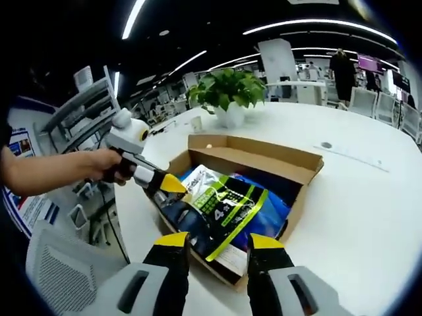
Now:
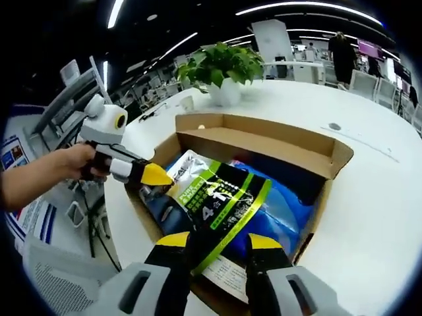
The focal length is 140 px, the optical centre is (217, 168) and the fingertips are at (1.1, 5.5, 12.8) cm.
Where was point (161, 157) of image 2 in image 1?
[174, 169]
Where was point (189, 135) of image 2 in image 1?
[199, 152]
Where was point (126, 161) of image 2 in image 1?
[149, 169]
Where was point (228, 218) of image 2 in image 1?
[235, 218]
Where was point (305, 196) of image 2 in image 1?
[289, 201]
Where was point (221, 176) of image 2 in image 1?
[229, 186]
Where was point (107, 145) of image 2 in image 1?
[131, 154]
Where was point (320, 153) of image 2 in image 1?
[308, 169]
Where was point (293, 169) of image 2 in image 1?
[280, 180]
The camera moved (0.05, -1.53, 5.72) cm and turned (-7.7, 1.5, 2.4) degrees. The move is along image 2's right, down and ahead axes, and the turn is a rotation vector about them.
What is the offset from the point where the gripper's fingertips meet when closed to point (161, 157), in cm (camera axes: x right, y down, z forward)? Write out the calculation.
Same point in image 1: (174, 169)
Lens distortion: small
Without the rotation = (174, 169) rotated by (7.7, -1.5, -2.4) degrees = (169, 152)
Shift in x = 169 - 161 = 8 px, too small to triangulate
Depth by eye ~ 27.5 cm
Right of the camera ~ -11.7 cm
Down from the camera ~ -2.5 cm
From the fingertips = (right, down, depth) - fingertips = (-11.7, -2.5, 27.5) - (1.1, 5.5, 12.8) = (-12.8, -8.0, 14.7) cm
Between the fingers? no
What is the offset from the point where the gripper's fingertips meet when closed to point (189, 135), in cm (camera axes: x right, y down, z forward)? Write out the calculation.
Same point in image 1: (199, 152)
Lens distortion: small
Without the rotation = (199, 152) rotated by (7.7, -1.5, -2.4) degrees = (194, 133)
Shift in x = 194 - 189 = 5 px, too small to triangulate
Depth by eye ~ 25.7 cm
Right of the camera ~ -5.3 cm
Down from the camera ~ -6.4 cm
From the fingertips = (right, down, depth) - fingertips = (-5.3, -6.4, 25.7) - (1.1, 5.5, 12.8) = (-6.4, -11.9, 12.9) cm
Between the fingers? no
